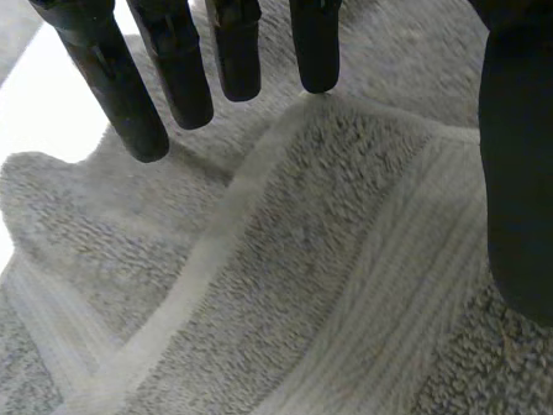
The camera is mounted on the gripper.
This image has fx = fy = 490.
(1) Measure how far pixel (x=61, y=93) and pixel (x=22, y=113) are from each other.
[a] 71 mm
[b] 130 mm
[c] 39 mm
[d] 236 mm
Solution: [a]
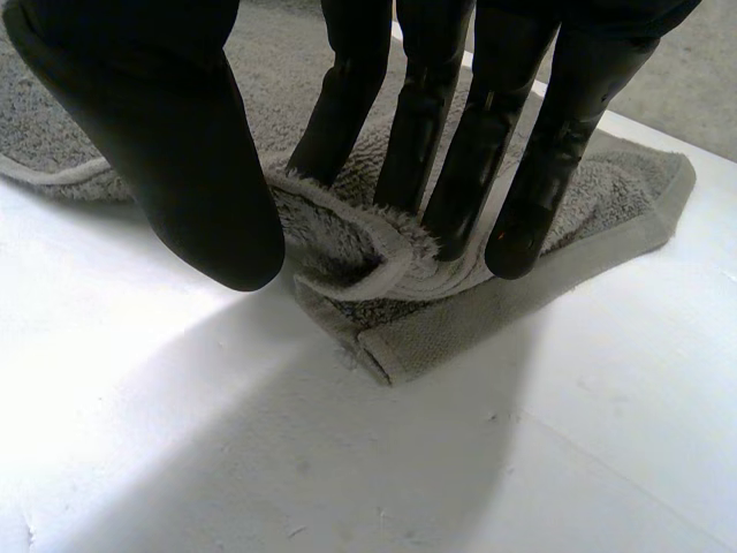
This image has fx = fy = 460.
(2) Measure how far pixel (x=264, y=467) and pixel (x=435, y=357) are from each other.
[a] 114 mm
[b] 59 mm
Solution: [b]
